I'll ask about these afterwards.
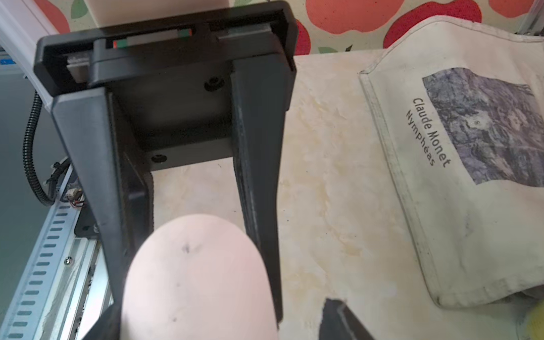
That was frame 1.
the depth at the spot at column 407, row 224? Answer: 458 mm.
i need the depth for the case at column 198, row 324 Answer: 84 mm.
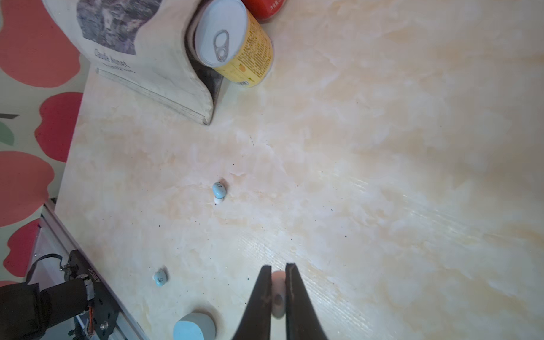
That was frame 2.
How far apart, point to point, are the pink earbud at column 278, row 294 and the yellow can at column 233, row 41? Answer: 225 mm.
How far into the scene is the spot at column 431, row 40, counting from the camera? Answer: 183 mm.
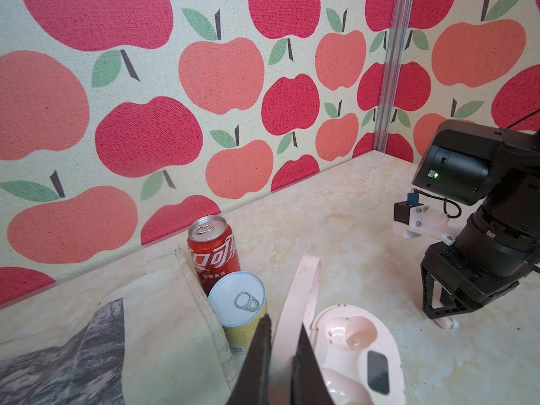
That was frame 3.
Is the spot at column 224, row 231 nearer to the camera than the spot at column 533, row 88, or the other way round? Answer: The spot at column 224, row 231.
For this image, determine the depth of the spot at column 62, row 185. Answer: 408 mm.
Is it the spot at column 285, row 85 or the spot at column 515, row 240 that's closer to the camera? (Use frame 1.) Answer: The spot at column 285, row 85.
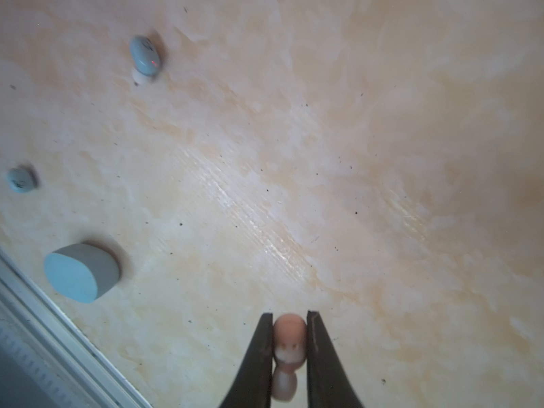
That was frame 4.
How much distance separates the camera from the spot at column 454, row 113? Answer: 113 mm.
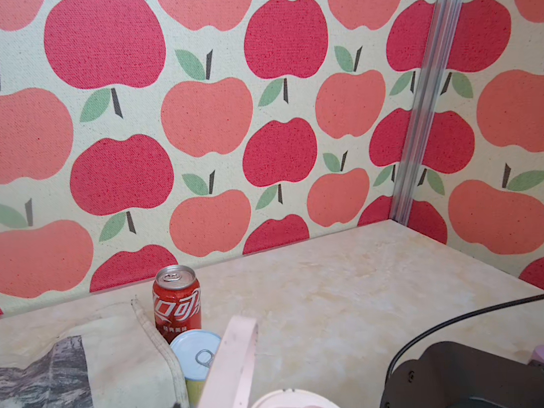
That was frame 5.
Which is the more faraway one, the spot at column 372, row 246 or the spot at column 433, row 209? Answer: The spot at column 433, row 209.
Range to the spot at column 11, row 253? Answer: 487 mm.
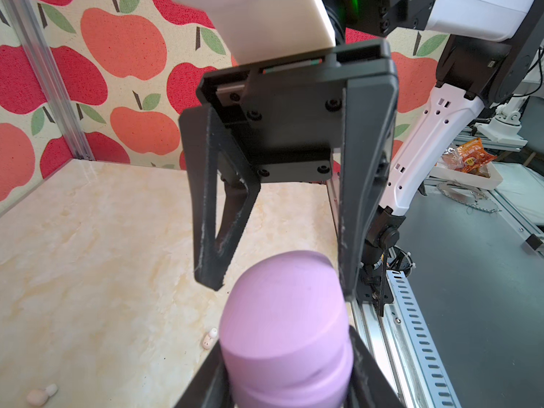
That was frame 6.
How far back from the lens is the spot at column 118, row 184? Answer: 640 mm.
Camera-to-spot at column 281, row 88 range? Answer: 109 mm.
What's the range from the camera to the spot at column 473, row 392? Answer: 353 mm.
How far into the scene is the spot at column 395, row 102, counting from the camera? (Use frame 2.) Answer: 194 mm.
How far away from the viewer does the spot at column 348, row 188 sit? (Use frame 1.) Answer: 487 mm.
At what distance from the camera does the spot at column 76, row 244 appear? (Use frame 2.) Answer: 468 mm.
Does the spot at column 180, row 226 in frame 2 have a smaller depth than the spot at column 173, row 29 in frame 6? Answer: Yes.
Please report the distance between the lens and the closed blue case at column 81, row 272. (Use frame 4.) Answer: 195 mm.
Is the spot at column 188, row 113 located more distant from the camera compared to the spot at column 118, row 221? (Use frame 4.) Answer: No.
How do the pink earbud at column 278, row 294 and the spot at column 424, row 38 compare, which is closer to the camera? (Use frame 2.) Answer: The pink earbud at column 278, row 294.
